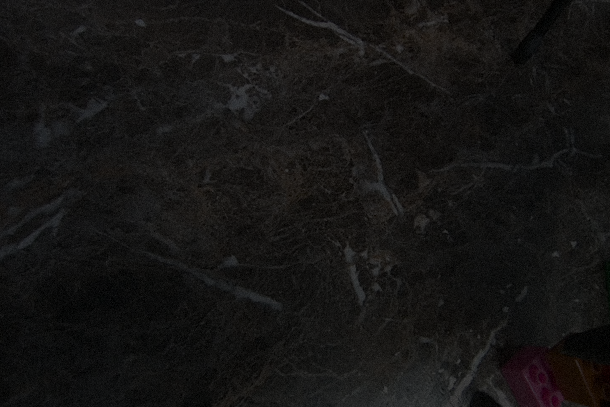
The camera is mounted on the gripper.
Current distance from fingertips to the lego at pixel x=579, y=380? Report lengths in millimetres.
176
